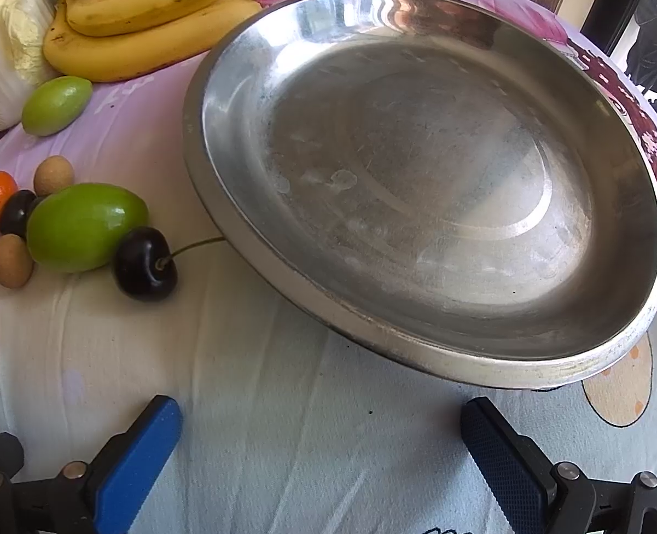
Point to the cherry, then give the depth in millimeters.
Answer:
(145, 263), 102 millimeters

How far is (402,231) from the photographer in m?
0.127

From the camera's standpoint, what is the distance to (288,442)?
0.094 meters

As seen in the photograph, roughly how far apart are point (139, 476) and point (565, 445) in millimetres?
144

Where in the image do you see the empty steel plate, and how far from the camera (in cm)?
(422, 353), 7.9 cm

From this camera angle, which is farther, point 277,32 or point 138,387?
point 277,32

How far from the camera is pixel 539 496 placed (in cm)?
5.2

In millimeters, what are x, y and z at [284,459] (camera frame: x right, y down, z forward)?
(-14, 59, 92)

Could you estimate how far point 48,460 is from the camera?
82mm

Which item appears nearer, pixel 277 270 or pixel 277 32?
pixel 277 270

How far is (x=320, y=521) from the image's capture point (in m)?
0.082

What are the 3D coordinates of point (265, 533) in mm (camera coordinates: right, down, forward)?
(-19, 83, 80)

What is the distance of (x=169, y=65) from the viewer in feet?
0.610

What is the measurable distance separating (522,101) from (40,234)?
0.263 metres

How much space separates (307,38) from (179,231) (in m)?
0.132

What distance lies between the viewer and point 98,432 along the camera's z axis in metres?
0.090

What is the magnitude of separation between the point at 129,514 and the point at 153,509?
33mm

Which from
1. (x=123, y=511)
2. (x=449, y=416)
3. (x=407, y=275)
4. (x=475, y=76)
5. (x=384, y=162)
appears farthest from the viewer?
(x=475, y=76)

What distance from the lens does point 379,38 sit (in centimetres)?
17.8
